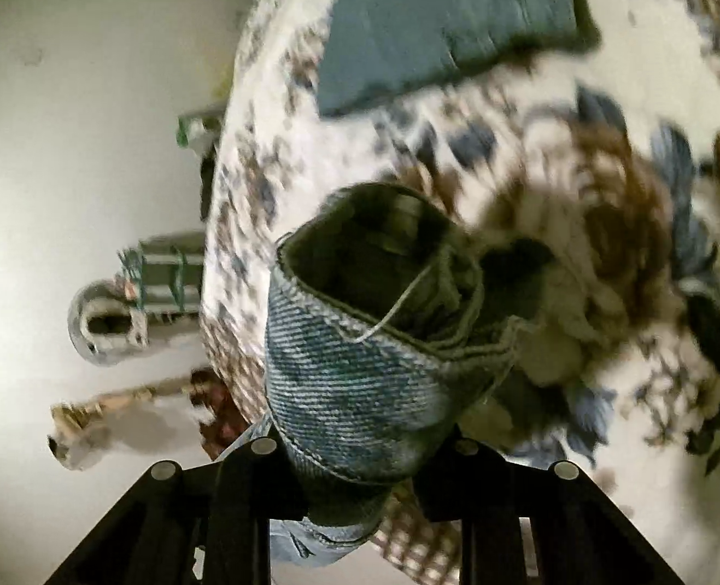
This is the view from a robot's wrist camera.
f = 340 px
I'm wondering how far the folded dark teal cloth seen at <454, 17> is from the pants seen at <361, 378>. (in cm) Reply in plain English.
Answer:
About 32.6 cm.
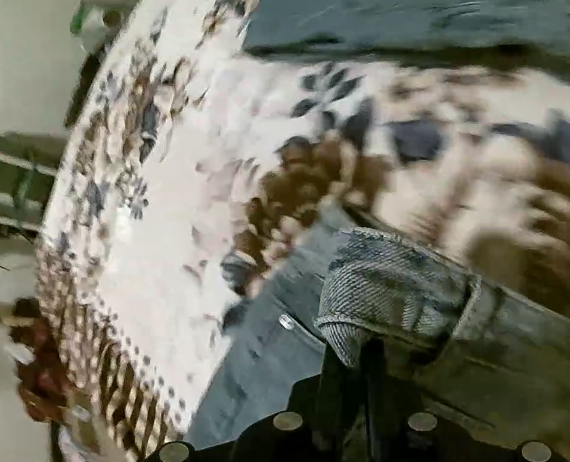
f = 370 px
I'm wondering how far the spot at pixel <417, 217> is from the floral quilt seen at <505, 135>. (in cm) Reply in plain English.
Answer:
About 8.9 cm.
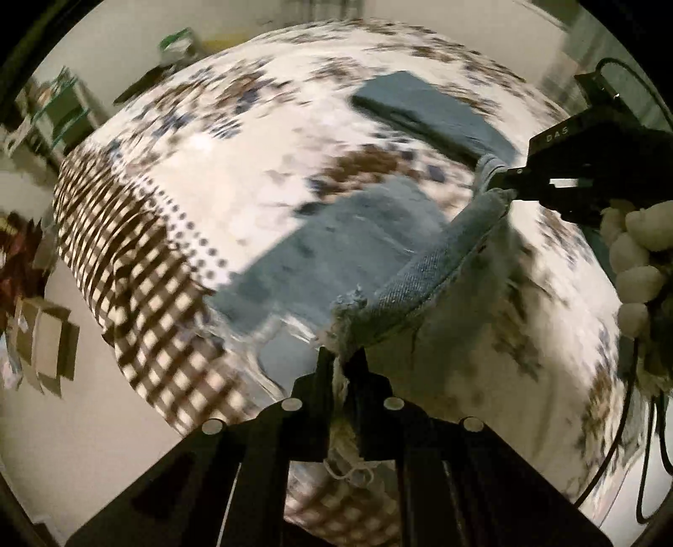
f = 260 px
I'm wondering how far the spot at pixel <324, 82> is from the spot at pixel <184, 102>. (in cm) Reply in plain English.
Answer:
About 36.6 cm.
